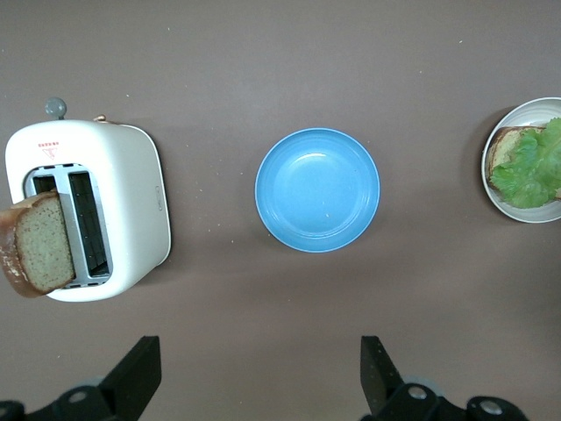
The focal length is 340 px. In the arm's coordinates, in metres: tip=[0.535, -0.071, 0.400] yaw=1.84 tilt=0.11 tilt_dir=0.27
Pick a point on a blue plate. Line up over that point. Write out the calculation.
Blue plate: at (318, 180)
Going straight down, the gripper lands at: (276, 203)
Error right in the image ≈ 0.068 m
Error up in the image ≈ 0.036 m
Image right, in the arm's axes = (cos(yaw), sin(yaw)) = (cos(1.84), sin(1.84)) = (-0.266, 0.964)
Image up, in the arm's axes = (-sin(yaw), cos(yaw)) = (-0.964, -0.266)
Move = error right × image right + error up × image up = 0.068 × (-0.266, 0.964) + 0.036 × (-0.964, -0.266) = (-0.053, 0.056) m
Target = tip + move = (0.535, -0.071) + (-0.053, 0.056) = (0.482, -0.015) m
Distance to move = √((-0.053)² + 0.056²) = 0.077 m
Lined up to begin with (within 0.02 m)? 0.077 ≥ 0.02, so no
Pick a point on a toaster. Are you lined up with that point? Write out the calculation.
Toaster: at (102, 167)
Going straight down, the gripper lands at: (276, 203)
Error right in the image ≈ -0.200 m
Error up in the image ≈ 0.074 m
Image right, in the arm's axes = (cos(yaw), sin(yaw)) = (cos(1.84), sin(1.84)) = (-0.266, 0.964)
Image up, in the arm's axes = (-sin(yaw), cos(yaw)) = (-0.964, -0.266)
Move = error right × image right + error up × image up = -0.200 × (-0.266, 0.964) + 0.074 × (-0.964, -0.266) = (-0.018, -0.212) m
Target = tip + move = (0.535, -0.071) + (-0.018, -0.212) = (0.517, -0.283) m
Distance to move = √((-0.018)² + (-0.212)²) = 0.213 m
Lined up (within 0.02 m)? 0.213 ≥ 0.02, so no
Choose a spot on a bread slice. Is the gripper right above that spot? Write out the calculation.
Bread slice: at (36, 258)
Going straight down, the gripper lands at: (276, 203)
Error right in the image ≈ -0.254 m
Error up in the image ≈ -0.018 m
Image right, in the arm's axes = (cos(yaw), sin(yaw)) = (cos(1.84), sin(1.84)) = (-0.266, 0.964)
Image up, in the arm's axes = (-sin(yaw), cos(yaw)) = (-0.964, -0.266)
Move = error right × image right + error up × image up = -0.254 × (-0.266, 0.964) + (-0.018) × (-0.964, -0.266) = (0.085, -0.240) m
Target = tip + move = (0.535, -0.071) + (0.085, -0.240) = (0.620, -0.311) m
Distance to move = √(0.085² + (-0.240)²) = 0.255 m
Lined up (within 0.02 m)? 0.255 ≥ 0.02, so no
